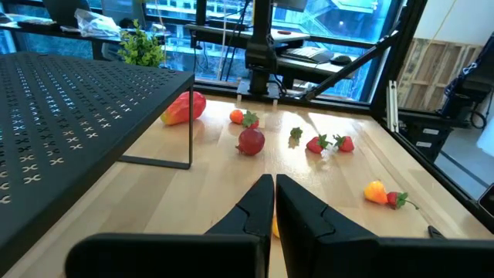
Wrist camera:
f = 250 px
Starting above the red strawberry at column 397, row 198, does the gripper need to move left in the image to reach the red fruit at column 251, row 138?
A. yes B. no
A

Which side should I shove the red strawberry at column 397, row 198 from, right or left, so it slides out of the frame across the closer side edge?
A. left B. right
A

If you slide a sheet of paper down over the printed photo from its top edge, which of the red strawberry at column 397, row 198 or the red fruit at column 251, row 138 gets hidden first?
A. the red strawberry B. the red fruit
B

